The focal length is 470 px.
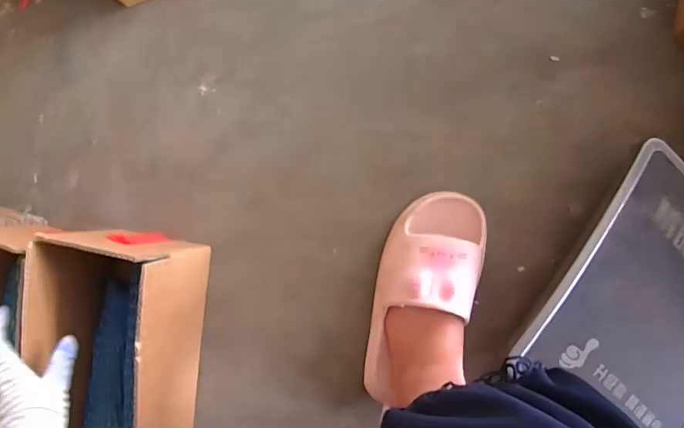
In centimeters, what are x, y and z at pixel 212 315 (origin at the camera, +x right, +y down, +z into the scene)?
(-16.7, 12.9, 58.4)

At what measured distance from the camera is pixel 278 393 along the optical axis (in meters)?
0.568

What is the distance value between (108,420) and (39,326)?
0.162 metres

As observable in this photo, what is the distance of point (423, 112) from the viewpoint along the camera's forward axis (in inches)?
22.20

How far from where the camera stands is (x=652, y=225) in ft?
1.484

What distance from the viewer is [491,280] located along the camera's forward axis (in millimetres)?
553

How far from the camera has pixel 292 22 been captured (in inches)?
22.54

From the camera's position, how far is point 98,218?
1.912 ft

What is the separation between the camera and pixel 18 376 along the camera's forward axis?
0.331 meters

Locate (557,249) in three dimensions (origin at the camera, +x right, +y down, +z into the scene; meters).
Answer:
(0.269, 0.037, 0.545)

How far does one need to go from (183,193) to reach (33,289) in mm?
239

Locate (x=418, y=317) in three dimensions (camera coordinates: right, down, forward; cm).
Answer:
(8.3, 10.9, 49.8)

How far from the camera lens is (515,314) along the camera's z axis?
1.770 ft

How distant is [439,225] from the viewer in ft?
1.708
